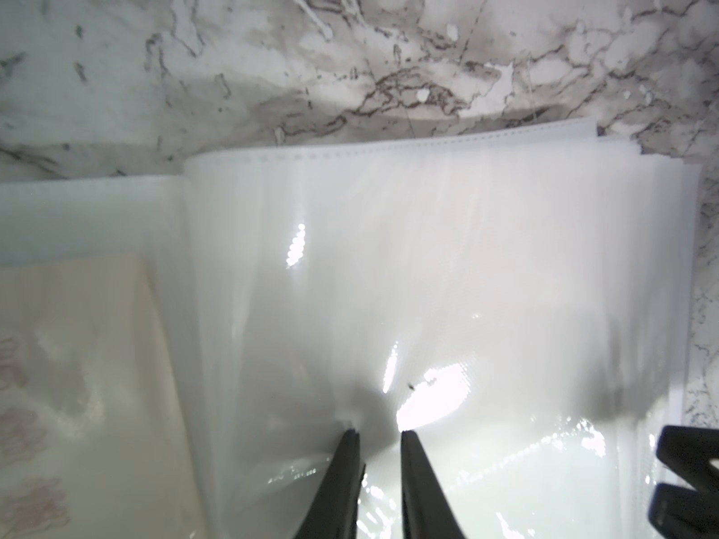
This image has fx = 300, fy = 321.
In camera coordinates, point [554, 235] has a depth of 11.6 centimeters.
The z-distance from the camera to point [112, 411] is 8.1 centimeters.
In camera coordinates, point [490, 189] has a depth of 11.0 centimeters.
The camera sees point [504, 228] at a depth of 11.0 centimeters.
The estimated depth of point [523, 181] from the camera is 11.3 centimeters.
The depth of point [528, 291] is 11.2 centimeters.
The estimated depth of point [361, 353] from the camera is 10.0 centimeters.
